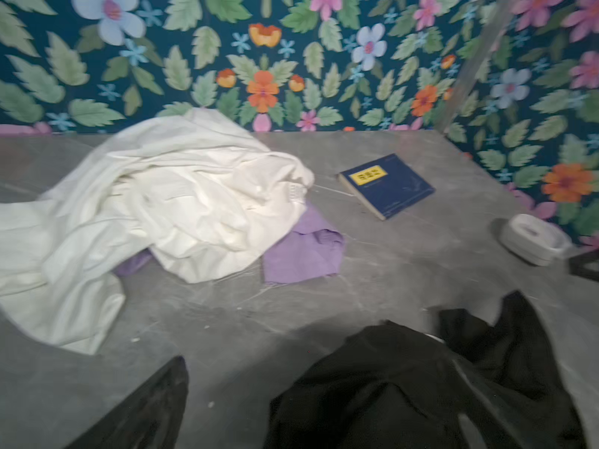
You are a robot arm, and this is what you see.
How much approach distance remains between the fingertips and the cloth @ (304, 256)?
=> 0.250 m
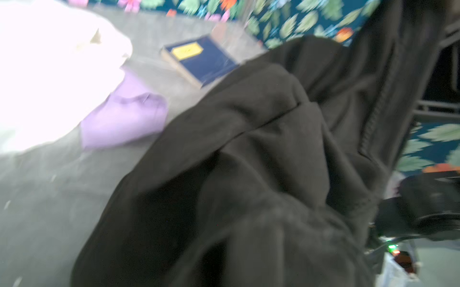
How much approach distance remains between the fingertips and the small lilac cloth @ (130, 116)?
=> 0.202 m
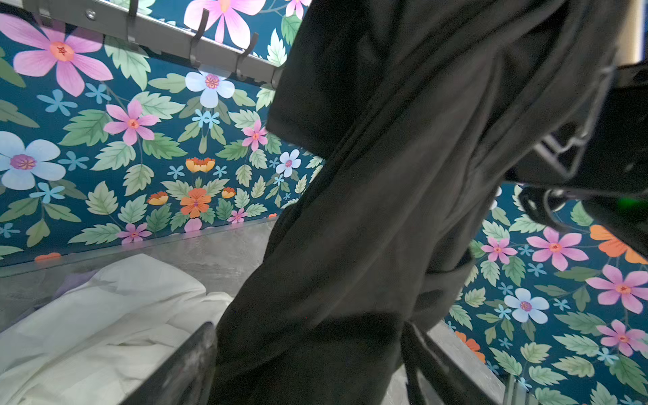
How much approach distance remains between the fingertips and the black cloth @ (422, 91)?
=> 0.024 m
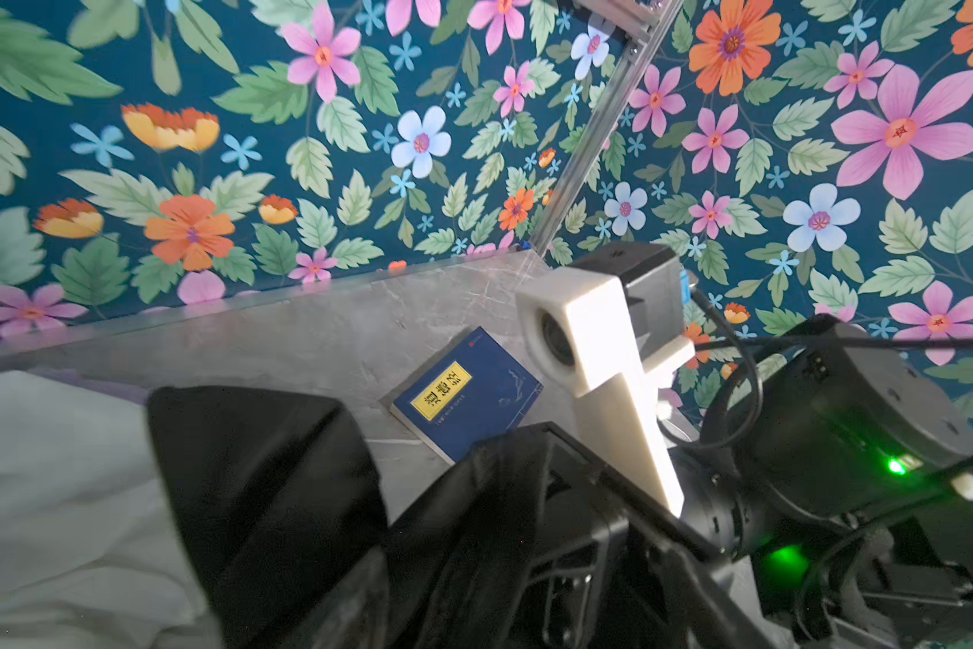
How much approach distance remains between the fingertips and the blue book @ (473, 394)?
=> 0.363 m
